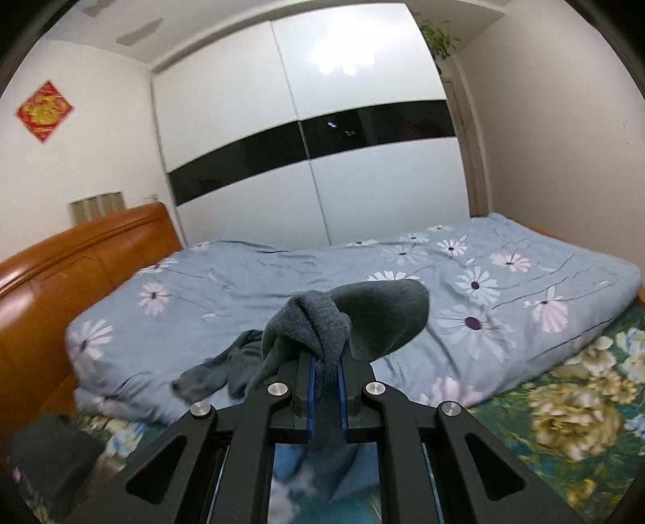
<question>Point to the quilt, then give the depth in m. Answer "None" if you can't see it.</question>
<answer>(504,290), 0.51m</answer>
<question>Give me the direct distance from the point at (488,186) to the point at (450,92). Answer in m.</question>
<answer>1.34m</answer>
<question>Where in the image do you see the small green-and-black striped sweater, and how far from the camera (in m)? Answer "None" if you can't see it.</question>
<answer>None</answer>
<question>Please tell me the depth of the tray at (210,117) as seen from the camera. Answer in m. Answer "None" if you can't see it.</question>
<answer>None</answer>
